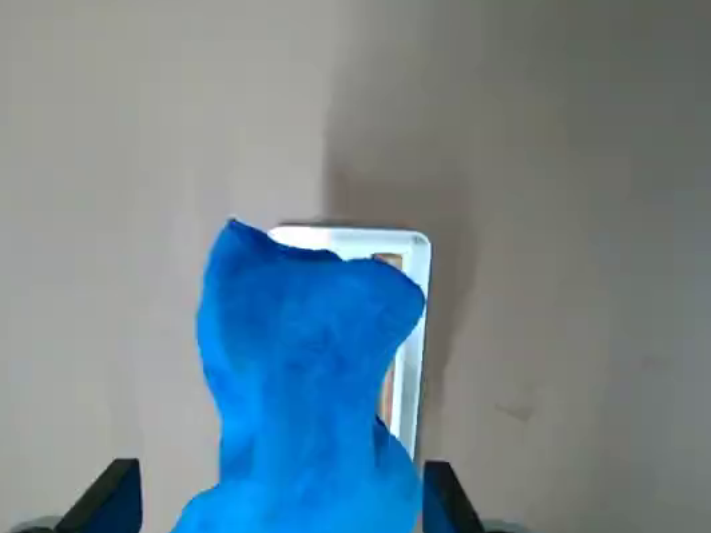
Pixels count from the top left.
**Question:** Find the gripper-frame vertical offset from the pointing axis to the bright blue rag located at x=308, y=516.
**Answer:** Down 43mm

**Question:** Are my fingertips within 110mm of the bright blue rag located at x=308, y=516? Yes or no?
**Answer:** Yes

